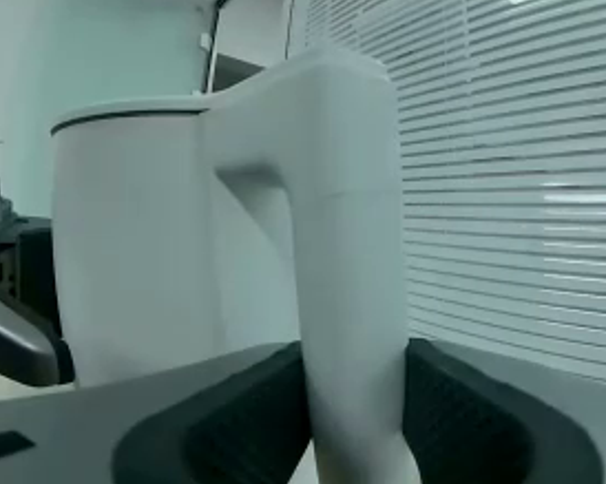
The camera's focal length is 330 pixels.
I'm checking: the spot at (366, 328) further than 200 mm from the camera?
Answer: no
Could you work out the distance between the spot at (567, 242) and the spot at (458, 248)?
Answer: around 179 mm
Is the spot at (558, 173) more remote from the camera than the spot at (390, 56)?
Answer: no
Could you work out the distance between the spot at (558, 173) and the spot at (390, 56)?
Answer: around 434 mm
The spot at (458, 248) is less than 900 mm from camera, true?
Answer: yes
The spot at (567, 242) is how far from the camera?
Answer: around 369 mm
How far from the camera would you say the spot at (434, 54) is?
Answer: around 526 mm
